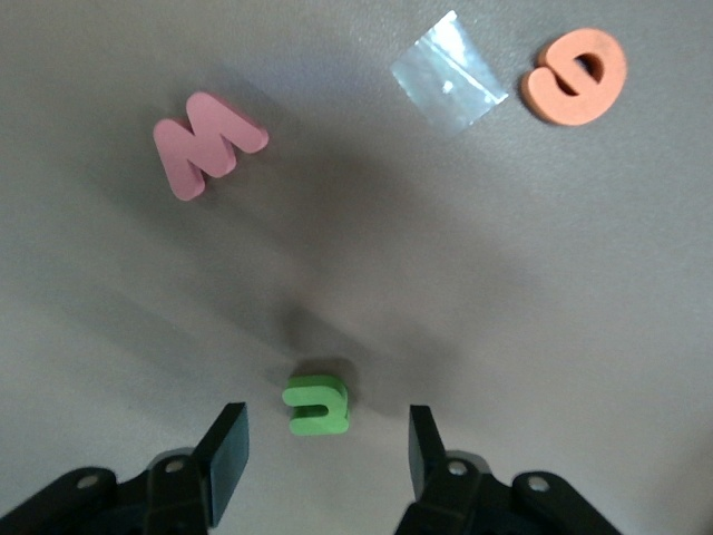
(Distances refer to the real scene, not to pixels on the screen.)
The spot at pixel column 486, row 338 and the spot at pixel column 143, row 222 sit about 13.1 cm from each other.
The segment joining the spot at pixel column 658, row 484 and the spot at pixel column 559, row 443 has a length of 4.9 cm.
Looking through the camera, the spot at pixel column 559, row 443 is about 17.6 cm away.
